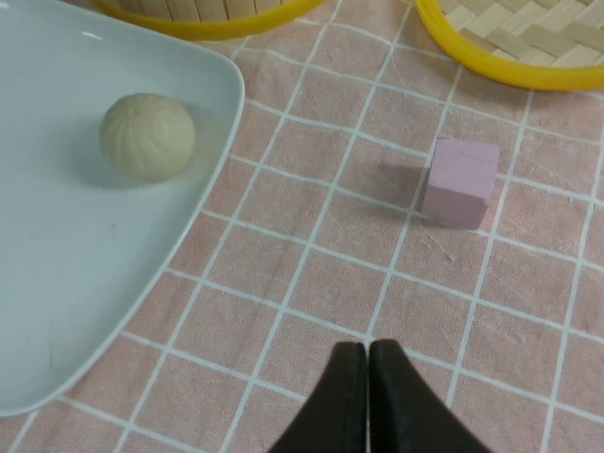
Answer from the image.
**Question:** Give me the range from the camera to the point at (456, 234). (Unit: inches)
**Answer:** Roughly 12.8 inches.

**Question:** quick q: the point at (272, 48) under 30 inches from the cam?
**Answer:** Yes.

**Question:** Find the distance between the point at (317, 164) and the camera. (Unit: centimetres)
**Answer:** Roughly 35.3 centimetres.

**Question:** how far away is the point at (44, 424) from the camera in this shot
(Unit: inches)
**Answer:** Roughly 11.4 inches.

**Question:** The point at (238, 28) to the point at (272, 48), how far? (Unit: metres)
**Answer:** Roughly 0.027 metres.

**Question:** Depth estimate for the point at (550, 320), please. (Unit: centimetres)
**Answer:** Roughly 29.6 centimetres.

